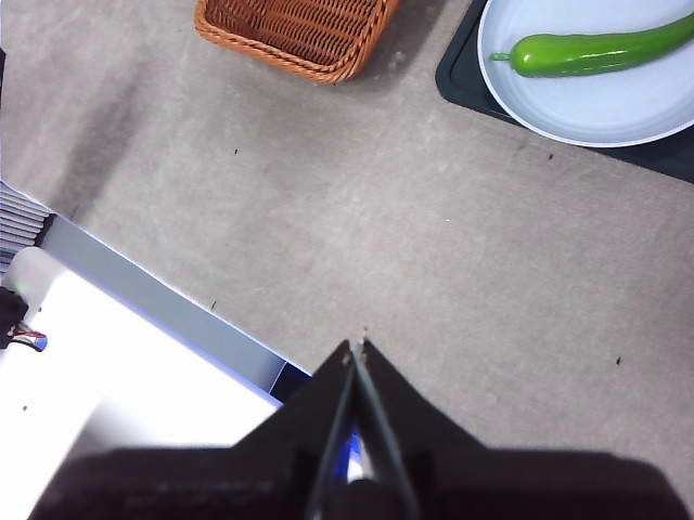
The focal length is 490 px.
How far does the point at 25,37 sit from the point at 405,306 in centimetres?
63.3

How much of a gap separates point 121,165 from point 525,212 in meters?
0.43

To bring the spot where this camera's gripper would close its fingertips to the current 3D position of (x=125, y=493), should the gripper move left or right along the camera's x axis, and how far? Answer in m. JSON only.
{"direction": "left", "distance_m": 0.026}

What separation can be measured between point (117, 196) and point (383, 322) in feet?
1.09

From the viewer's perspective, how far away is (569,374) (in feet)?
1.18

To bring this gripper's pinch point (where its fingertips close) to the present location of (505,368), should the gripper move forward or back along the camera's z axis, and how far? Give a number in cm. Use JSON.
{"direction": "forward", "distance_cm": 25.1}

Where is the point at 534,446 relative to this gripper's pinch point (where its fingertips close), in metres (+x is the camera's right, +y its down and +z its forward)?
(0.129, 0.108, 0.235)

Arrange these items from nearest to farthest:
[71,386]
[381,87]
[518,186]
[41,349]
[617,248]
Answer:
[617,248] → [518,186] → [381,87] → [71,386] → [41,349]

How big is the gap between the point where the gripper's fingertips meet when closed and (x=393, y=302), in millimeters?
293

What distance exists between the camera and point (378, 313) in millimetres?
416

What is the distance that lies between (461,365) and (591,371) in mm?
92

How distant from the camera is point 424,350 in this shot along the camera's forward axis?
39.8 cm

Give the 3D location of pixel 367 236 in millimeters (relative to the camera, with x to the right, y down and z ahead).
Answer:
(10, -19, 434)

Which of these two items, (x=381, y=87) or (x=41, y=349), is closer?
(x=381, y=87)

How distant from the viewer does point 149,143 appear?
539 millimetres

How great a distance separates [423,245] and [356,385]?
0.31 meters

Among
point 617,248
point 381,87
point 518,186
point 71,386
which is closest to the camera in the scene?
point 617,248

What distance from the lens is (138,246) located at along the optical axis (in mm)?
514

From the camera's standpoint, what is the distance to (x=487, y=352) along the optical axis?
0.38 metres

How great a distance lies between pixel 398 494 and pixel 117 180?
55.9cm

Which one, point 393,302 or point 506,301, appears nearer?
point 506,301

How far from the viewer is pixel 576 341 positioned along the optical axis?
363 millimetres

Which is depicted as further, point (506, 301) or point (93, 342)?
point (93, 342)

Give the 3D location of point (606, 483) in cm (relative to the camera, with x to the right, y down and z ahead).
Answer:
(2.7, 2.5, 5.4)

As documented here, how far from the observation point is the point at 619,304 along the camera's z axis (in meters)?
0.36

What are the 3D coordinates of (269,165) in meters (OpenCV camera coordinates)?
(-0.085, -0.092, 0.483)

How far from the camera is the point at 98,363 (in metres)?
0.55
